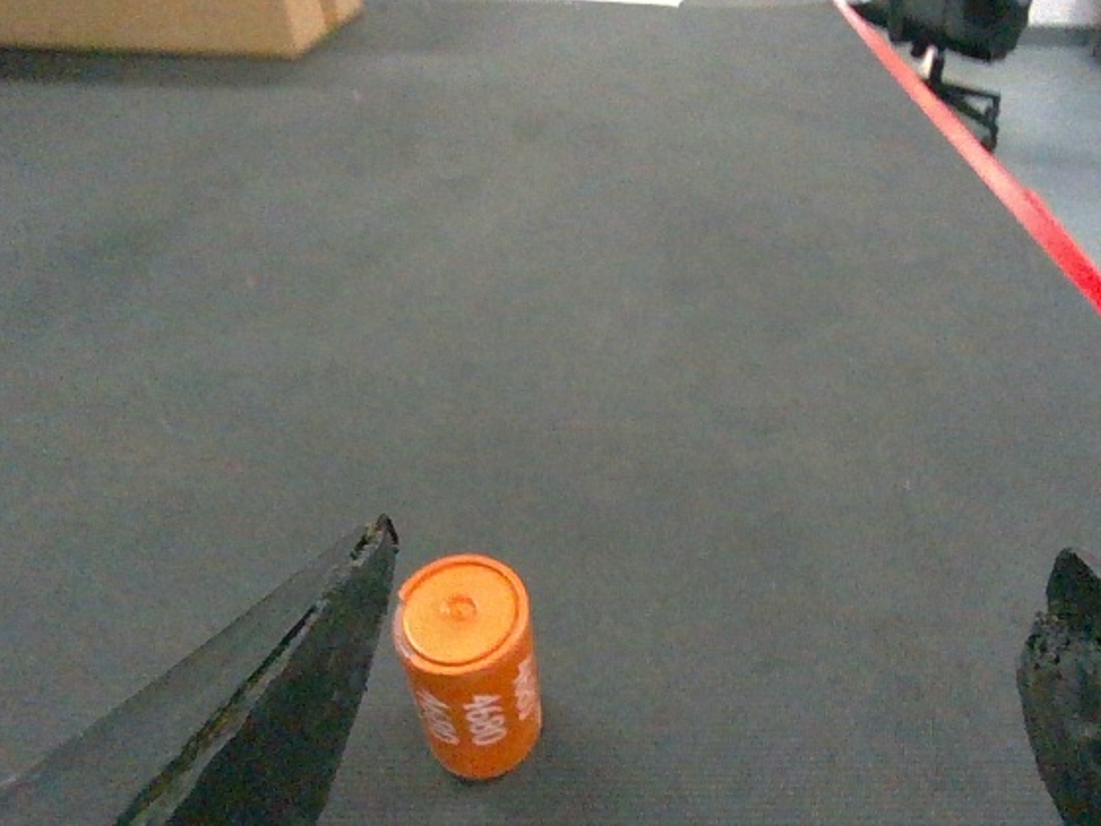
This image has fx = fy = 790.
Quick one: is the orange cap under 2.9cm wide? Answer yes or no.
No

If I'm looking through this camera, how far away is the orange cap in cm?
24.6

